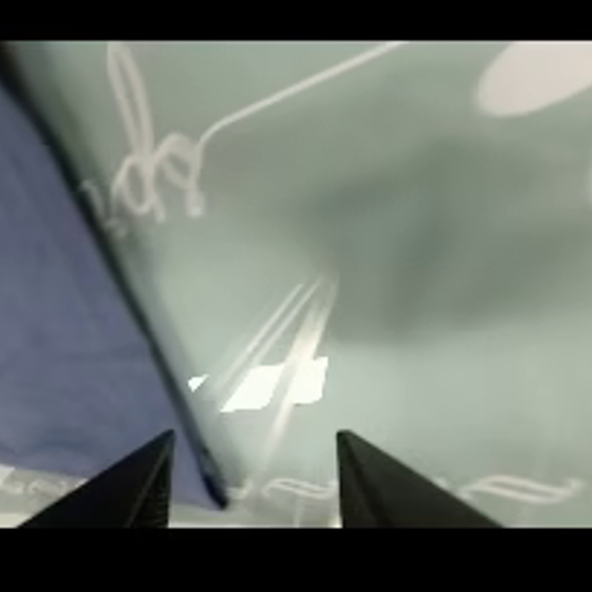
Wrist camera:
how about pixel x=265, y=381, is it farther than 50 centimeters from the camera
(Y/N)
N.
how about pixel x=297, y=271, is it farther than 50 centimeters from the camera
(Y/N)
N.
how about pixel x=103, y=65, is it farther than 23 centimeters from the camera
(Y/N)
N.
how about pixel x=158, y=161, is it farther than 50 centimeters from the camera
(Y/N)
N.
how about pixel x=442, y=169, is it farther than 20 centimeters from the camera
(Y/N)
N.
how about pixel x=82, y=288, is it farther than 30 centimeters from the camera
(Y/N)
N.
